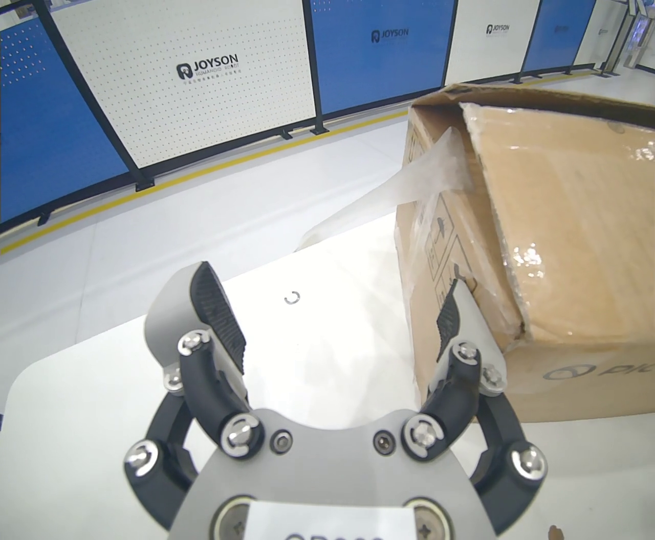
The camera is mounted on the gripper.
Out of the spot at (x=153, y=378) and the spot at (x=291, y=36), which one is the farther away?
The spot at (x=291, y=36).
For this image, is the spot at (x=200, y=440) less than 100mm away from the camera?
No.
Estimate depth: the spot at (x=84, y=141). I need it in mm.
1458mm.
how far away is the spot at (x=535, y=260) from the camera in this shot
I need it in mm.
89mm.
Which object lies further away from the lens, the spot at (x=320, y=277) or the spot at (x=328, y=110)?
The spot at (x=328, y=110).
